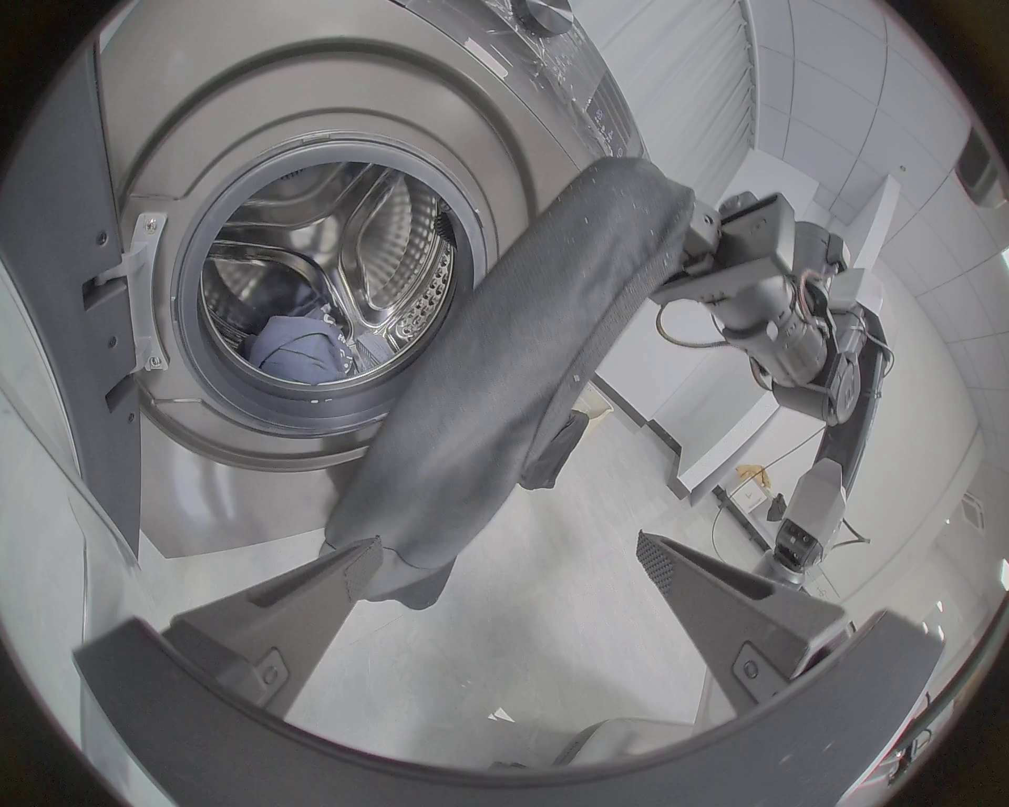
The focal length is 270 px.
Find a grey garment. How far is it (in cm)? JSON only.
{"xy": [306, 349], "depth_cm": 32.7}
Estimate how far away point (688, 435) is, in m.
2.237
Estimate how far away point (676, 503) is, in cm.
152.5
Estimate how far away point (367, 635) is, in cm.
35.7
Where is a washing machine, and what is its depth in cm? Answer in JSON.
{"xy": [310, 180], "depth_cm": 28.8}
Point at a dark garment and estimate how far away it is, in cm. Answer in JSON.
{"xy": [541, 475], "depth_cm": 72.4}
